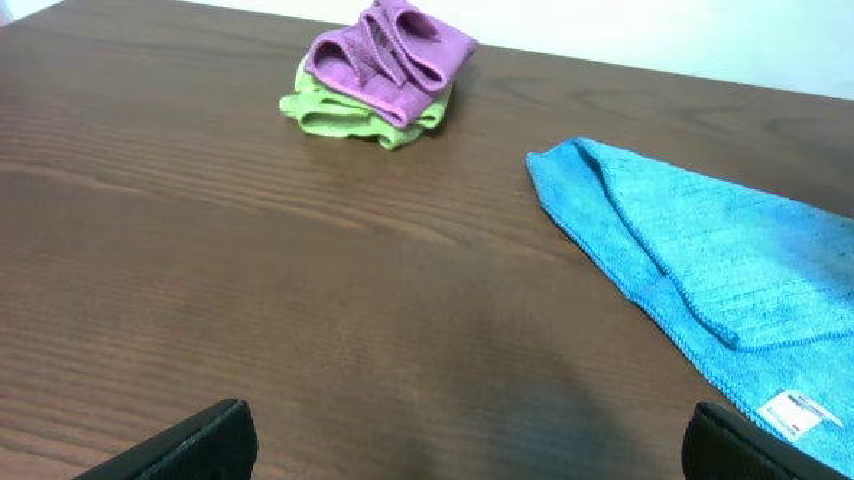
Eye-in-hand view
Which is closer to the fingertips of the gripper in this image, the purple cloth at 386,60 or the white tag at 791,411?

white tag

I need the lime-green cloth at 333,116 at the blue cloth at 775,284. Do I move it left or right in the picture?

right

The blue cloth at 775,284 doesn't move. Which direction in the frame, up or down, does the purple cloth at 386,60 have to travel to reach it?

down

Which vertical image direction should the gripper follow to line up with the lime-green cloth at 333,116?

up

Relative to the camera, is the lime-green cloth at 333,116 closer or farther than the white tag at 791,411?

farther

